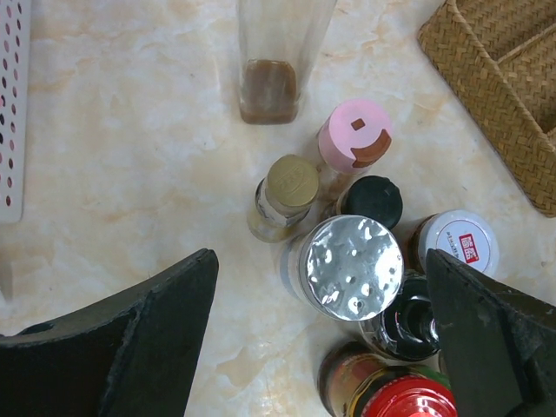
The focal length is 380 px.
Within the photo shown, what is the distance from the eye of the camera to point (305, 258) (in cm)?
19.7

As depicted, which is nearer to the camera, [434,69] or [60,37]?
[60,37]

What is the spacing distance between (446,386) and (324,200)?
18.7 centimetres

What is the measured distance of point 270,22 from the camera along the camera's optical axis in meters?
0.220

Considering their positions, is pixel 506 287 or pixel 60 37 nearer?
pixel 506 287

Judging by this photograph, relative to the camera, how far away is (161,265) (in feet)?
1.097

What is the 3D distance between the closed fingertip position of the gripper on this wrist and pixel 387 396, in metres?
0.111

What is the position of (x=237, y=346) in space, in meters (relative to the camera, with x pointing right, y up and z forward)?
(-0.034, -0.119, 0.329)

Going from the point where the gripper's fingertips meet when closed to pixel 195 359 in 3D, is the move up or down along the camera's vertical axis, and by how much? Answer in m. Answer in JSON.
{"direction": "down", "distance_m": 0.031}

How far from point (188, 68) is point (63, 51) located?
10.7 cm

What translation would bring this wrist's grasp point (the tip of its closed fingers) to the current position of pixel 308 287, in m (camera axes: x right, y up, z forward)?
(0.000, -0.022, 0.047)

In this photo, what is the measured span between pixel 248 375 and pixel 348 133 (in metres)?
0.220

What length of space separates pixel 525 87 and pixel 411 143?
0.537 feet

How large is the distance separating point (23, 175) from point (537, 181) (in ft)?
1.555

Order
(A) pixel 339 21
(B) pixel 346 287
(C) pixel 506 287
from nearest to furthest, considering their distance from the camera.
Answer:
(C) pixel 506 287
(B) pixel 346 287
(A) pixel 339 21

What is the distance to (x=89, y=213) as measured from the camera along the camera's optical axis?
33.6 cm

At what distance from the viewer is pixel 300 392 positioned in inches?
12.85

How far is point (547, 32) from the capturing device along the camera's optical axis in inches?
14.23

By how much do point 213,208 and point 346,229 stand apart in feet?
0.571

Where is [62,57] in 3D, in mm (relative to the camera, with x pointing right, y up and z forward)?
(-191, 135, 356)

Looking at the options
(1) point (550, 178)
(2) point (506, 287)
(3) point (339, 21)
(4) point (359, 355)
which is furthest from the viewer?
(3) point (339, 21)

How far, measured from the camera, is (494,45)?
40.4 centimetres

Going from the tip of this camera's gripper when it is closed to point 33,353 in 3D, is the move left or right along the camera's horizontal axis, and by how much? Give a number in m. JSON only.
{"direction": "left", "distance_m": 0.052}

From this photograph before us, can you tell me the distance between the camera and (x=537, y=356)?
0.223 ft

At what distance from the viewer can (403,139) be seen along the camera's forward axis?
0.376 m

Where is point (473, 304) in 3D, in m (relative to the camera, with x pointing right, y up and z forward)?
(0.054, -0.026, 0.097)

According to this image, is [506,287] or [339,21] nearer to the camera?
[506,287]
